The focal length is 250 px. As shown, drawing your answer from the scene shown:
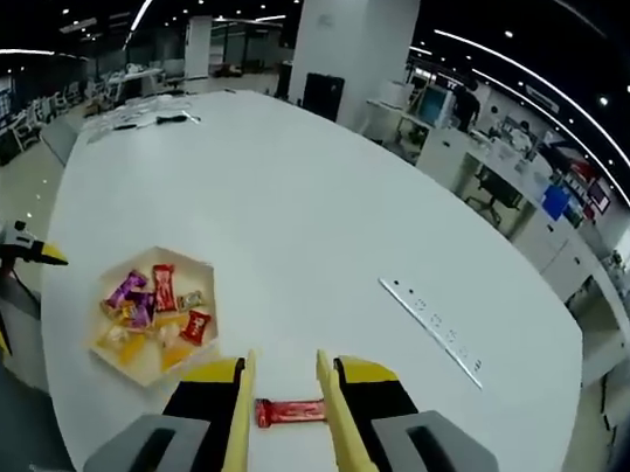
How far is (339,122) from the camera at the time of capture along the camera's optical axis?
2706 mm

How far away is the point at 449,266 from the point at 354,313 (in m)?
0.29

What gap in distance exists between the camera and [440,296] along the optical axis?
0.43 metres

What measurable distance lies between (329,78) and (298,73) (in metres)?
0.69

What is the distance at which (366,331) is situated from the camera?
350mm

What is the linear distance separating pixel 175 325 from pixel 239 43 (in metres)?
6.55

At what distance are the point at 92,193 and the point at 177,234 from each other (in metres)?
0.34

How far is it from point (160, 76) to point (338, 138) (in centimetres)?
514.8

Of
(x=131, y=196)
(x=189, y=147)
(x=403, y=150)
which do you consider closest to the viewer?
(x=131, y=196)

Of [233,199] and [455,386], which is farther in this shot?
[233,199]

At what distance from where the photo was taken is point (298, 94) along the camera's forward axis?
282.4 cm

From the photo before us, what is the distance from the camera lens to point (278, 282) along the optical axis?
385mm

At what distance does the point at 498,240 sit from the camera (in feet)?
2.22

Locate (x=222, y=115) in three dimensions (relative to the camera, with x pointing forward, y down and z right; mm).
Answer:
(993, -570, -413)

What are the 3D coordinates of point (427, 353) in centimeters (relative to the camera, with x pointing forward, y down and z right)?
(33.6, 18.4, 18.5)

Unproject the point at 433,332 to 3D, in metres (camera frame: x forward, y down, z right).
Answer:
(0.368, 0.161, 0.207)

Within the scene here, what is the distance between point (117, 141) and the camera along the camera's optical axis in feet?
2.23

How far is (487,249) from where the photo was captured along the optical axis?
0.61m

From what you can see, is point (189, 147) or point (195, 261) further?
point (189, 147)

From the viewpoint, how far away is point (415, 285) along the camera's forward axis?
44.1 cm

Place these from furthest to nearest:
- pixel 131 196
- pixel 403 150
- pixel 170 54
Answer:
pixel 170 54 → pixel 403 150 → pixel 131 196

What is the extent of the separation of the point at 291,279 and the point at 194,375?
32.0cm

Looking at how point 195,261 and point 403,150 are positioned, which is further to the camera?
point 403,150
